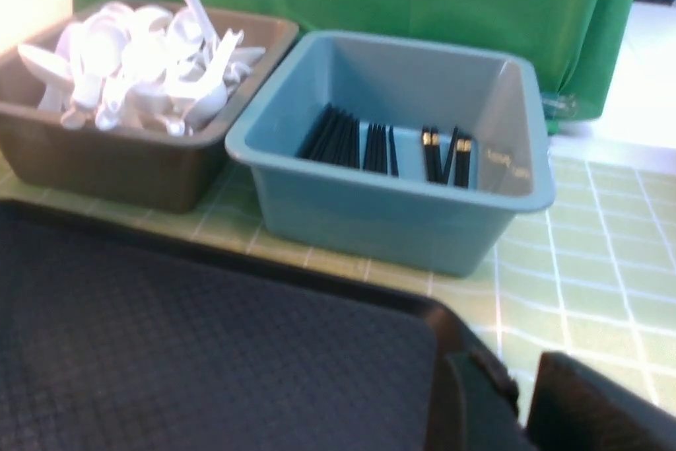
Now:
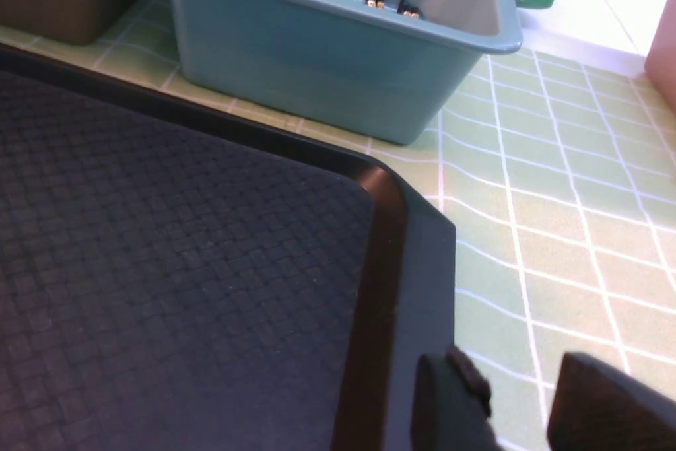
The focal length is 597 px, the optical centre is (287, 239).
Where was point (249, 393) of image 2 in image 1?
out of view
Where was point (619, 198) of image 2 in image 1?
[674, 312]
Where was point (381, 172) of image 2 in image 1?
[441, 311]
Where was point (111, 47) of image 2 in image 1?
[208, 212]
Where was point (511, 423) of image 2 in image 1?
out of view
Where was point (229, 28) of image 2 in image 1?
[302, 199]
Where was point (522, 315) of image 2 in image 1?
hidden
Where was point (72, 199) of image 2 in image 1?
[187, 358]
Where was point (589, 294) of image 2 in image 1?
hidden
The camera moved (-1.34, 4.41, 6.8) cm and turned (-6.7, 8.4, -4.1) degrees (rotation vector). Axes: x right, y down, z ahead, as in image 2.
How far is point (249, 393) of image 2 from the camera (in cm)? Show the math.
Match in image 1: out of view, so can't triangulate
Depth ≈ 24.0 cm
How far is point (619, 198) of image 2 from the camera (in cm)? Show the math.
Match in image 1: (674, 312)
Lens distortion: small
With the camera's turn undone = (674, 312) rotated by (6.7, -8.4, 4.1) degrees = (554, 261)
Parallax in x = 554 − 619 = -65 px
Pixels from centre = 554 − 287 = 267 px
Depth = (focal length × move right − pixels from centre × move ahead) ÷ parallax = (597 × (-1.34) − 267 × 6.8) ÷ (-65) = (-799.98 − 1815.6) ÷ (-65) = -2615.58 ÷ (-65) = 40.2 cm
